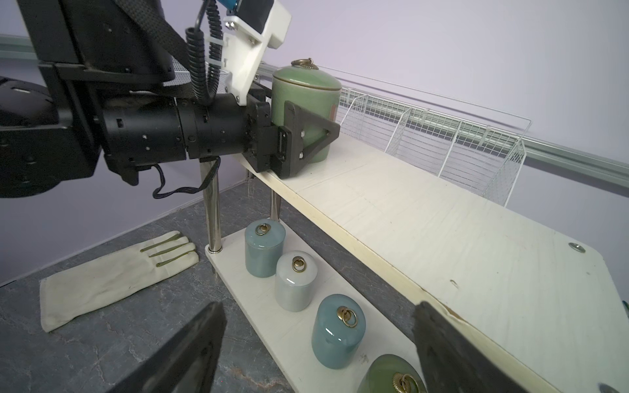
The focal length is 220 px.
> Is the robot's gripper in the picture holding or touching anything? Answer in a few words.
A green lidded jar.
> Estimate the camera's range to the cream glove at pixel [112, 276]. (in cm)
45.8 cm, roughly.
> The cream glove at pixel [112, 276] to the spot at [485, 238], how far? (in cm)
Approximately 64.6 cm.
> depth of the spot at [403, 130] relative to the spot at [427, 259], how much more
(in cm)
Depth difference is 36.6 cm.
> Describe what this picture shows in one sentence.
A robot arm works at a white two-level shelf with ceramic-looking lidded jars on it, while a pale glove lies on the grey surface beside it.
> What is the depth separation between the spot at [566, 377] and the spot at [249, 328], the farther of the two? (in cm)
By about 32.5 cm.
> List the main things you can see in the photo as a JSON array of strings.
["black robot arm with gripper", "green lidded jars", "blue-grey lidded jars", "white lidded jar", "white two-level shelf", "white wire basket", "cream glove", "grey surface", "pale purple wall"]
